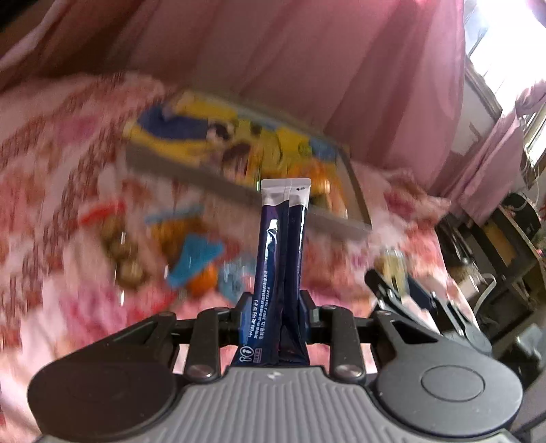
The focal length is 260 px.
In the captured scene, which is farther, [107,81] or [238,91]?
[238,91]

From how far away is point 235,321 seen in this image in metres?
0.10

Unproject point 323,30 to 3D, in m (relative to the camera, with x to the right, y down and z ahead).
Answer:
(0.112, -0.479, 0.434)

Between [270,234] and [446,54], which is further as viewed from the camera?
[446,54]

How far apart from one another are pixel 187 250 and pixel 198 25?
527 millimetres

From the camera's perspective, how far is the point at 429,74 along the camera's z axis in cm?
39.2

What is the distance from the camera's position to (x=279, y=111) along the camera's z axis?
2.009ft

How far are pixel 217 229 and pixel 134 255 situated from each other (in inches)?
4.13

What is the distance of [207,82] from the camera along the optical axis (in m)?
0.55

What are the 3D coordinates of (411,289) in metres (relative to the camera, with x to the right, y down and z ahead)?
(0.151, 0.058, 0.247)

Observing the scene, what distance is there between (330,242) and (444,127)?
0.41 metres

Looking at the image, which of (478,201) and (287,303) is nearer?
(287,303)

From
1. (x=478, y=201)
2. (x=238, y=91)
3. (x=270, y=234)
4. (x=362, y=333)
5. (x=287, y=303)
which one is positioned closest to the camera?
(x=362, y=333)

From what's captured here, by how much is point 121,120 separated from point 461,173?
982 millimetres

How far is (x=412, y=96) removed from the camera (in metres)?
0.44

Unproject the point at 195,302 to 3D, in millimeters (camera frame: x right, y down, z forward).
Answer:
(-84, 68, 251)

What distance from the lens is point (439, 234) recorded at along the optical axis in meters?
0.69

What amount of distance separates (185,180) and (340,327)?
25.9 centimetres

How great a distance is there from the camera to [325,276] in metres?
0.34

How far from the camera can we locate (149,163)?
10.40 inches

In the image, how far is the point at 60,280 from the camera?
0.18 m

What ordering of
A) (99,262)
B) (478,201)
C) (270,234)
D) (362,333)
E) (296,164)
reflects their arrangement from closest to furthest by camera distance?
(362,333)
(270,234)
(99,262)
(296,164)
(478,201)

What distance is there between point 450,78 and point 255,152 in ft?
1.59
